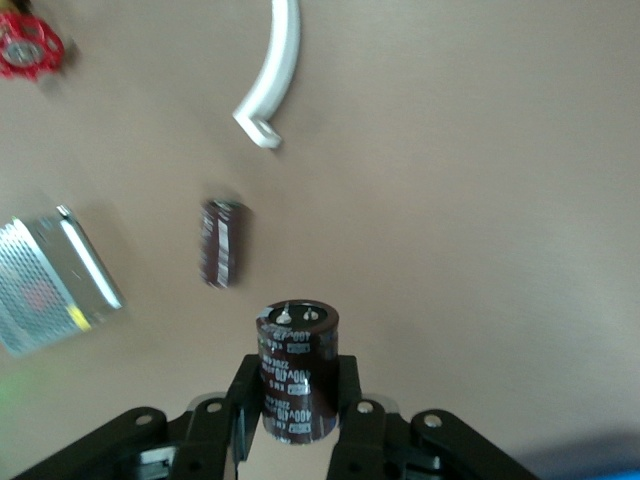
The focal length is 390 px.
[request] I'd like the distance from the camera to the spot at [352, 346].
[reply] 31.4 cm
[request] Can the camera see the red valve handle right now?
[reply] yes
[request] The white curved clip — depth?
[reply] 24.0 cm
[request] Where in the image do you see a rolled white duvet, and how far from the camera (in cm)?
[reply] There isn't a rolled white duvet in this view.
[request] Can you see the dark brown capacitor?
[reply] yes
